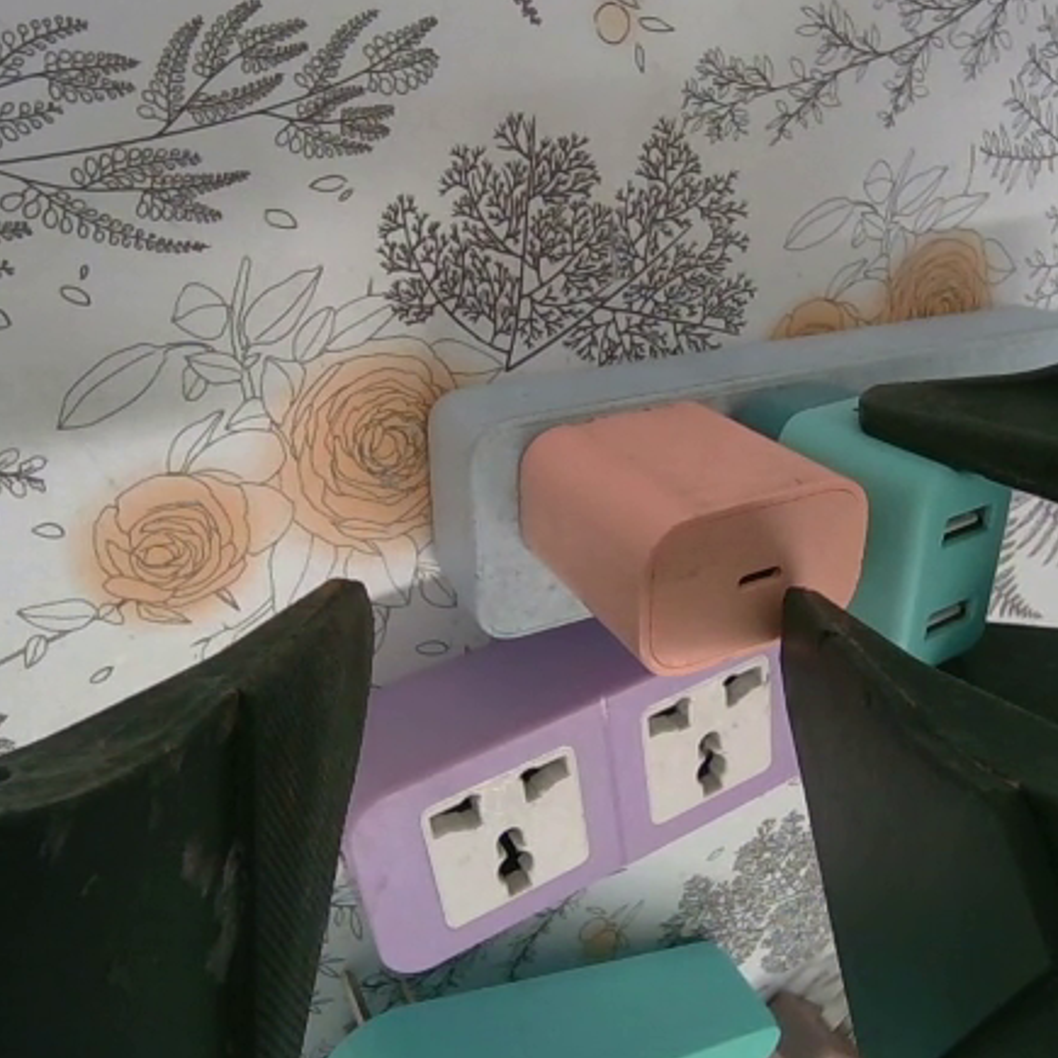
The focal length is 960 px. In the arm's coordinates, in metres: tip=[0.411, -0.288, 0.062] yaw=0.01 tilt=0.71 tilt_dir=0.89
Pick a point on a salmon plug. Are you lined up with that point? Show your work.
Salmon plug: pixel (691, 536)
Going straight down, the gripper lands at: (570, 603)
Gap right in the image ≈ 0.011 m
Gap up in the image ≈ 0.015 m
Image right, in the arm's axes = (cos(yaw), sin(yaw)) = (cos(0.01), sin(0.01)) = (1.000, 0.010)
Image up, in the arm's axes = (-sin(yaw), cos(yaw)) = (-0.010, 1.000)
Move = gap right * image right + gap up * image up = 0.011 * (1.000, 0.010) + 0.015 * (-0.010, 1.000) = (0.011, 0.015) m
Goal = tip + move = (0.411, -0.288) + (0.011, 0.015) = (0.422, -0.273) m
Length of the move = sqrt(0.011^2 + 0.015^2) = 0.019 m
Lined up (within 0.02 m)? 0.019 < 0.02, so yes
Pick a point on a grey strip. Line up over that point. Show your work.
Grey strip: pixel (499, 516)
Going straight down, the gripper lands at: (570, 603)
Gap right in the image ≈ 0.000 m
Gap up in the image ≈ 0.005 m
Image right, in the arm's axes = (cos(yaw), sin(yaw)) = (cos(0.01), sin(0.01)) = (1.000, 0.010)
Image up, in the arm's axes = (-sin(yaw), cos(yaw)) = (-0.010, 1.000)
Move = gap right * image right + gap up * image up = 0.000 * (1.000, 0.010) + 0.005 * (-0.010, 1.000) = (0.000, 0.005) m
Goal = tip + move = (0.411, -0.288) + (0.000, 0.005) = (0.411, -0.283) m
Length of the move = sqrt(0.000^2 + 0.005^2) = 0.005 m
Lined up before moving (within 0.02 m)? 0.005 < 0.02, so yes
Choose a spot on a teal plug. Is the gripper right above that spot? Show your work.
Teal plug: pixel (901, 543)
Going straight down, the gripper lands at: (570, 603)
Gap right in the image ≈ 0.051 m
Gap up in the image ≈ 0.005 m
Image right, in the arm's axes = (cos(yaw), sin(yaw)) = (cos(0.01), sin(0.01)) = (1.000, 0.010)
Image up, in the arm's axes = (-sin(yaw), cos(yaw)) = (-0.010, 1.000)
Move = gap right * image right + gap up * image up = 0.051 * (1.000, 0.010) + 0.005 * (-0.010, 1.000) = (0.051, 0.006) m
Goal = tip + move = (0.411, -0.288) + (0.051, 0.006) = (0.462, -0.282) m
Length of the move = sqrt(0.051^2 + 0.006^2) = 0.051 m
Lined up (within 0.02 m)? 0.051 >= 0.02, so no
